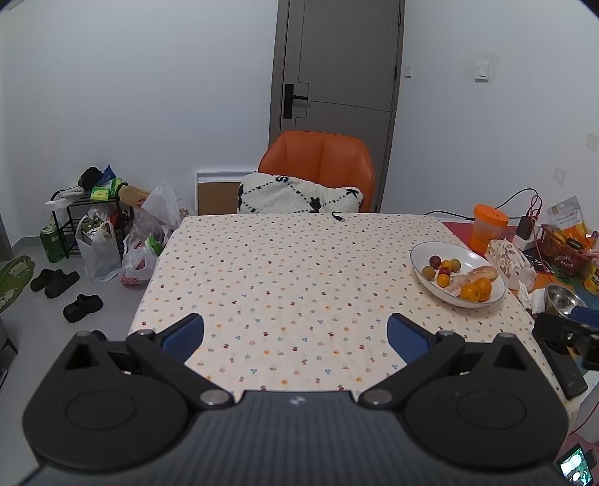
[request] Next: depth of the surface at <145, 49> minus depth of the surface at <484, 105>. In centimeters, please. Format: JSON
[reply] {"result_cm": 27.4}
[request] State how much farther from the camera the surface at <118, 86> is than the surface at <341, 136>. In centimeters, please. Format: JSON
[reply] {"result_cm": 19.9}
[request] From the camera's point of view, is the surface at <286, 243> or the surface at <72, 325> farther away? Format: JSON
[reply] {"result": "surface at <72, 325>"}
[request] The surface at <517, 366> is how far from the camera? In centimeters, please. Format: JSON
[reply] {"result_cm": 6.7}
